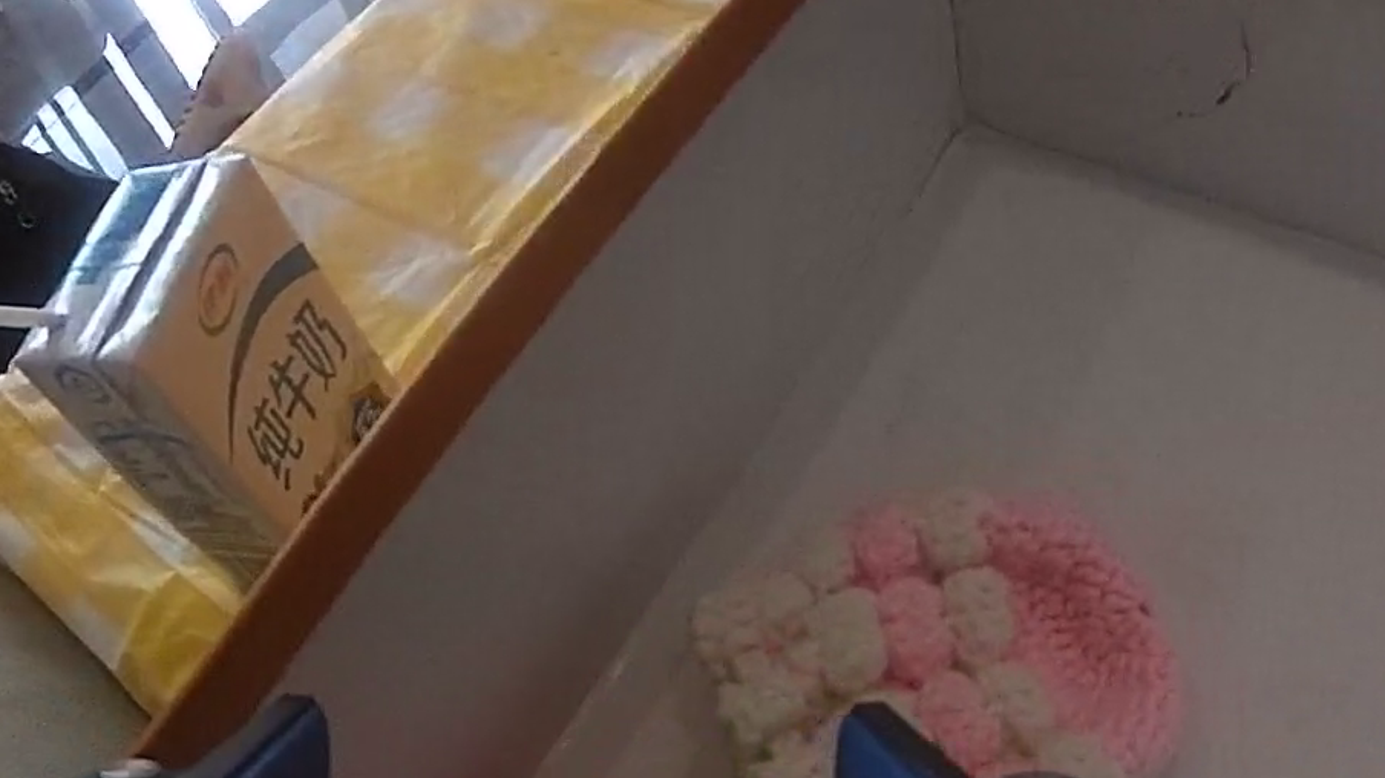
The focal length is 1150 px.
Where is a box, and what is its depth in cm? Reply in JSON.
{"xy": [196, 348], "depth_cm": 24.1}
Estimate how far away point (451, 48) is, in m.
0.43
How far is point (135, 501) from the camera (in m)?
0.34
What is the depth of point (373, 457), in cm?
17.5
